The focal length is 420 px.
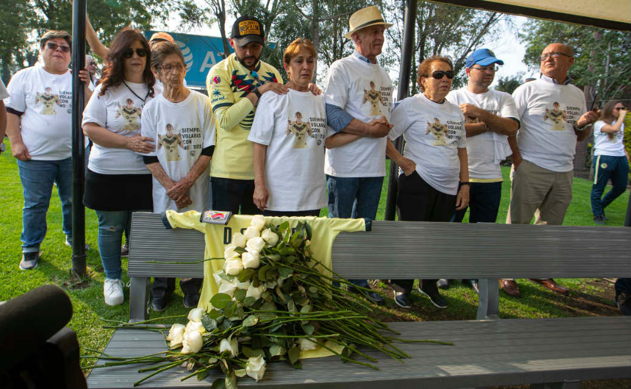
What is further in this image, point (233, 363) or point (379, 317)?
point (379, 317)

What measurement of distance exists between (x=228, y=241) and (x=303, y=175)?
975 millimetres

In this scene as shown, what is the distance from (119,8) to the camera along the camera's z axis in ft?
58.2

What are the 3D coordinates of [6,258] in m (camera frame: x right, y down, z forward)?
(-3.00, 0.63, 4.07)

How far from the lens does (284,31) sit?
14305mm

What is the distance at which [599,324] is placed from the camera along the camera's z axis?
8.22ft

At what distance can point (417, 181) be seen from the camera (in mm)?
3367

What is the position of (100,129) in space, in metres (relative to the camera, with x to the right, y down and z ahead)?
(-1.54, -0.47, 3.00)

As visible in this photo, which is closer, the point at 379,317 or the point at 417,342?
the point at 417,342

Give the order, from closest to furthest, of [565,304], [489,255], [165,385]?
[165,385]
[489,255]
[565,304]

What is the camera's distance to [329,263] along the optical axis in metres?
2.29

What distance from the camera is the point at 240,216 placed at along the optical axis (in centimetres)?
223

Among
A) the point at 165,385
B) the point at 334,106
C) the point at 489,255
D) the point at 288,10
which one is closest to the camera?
the point at 165,385

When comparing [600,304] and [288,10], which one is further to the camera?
[288,10]

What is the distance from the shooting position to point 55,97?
13.0 ft

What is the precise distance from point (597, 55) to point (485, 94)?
14.2 meters

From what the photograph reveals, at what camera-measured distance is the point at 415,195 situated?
11.1 ft

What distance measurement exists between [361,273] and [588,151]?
18.8 metres

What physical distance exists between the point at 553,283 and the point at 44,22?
25.1 m

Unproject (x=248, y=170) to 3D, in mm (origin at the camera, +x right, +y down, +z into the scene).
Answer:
(-518, -187, 3217)

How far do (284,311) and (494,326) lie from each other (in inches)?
50.8

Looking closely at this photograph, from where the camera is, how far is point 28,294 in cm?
90

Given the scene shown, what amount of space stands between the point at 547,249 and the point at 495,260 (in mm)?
392
